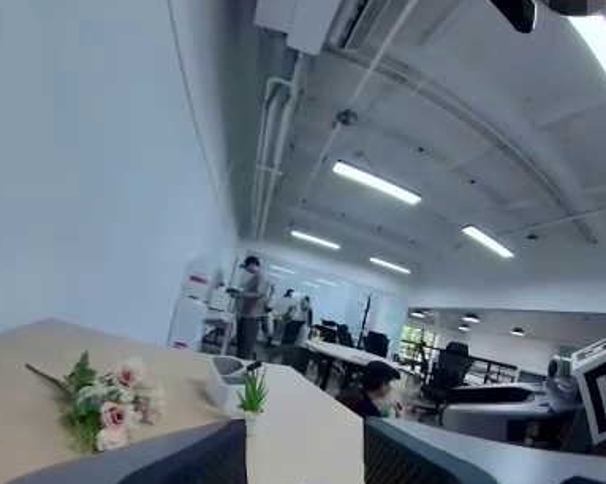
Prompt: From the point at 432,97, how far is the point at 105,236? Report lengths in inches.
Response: 116.3 in

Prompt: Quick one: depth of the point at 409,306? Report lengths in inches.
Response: 200.9 in

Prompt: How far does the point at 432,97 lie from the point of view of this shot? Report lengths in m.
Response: 2.217 m

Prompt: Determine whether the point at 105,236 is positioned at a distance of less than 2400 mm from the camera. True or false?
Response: true

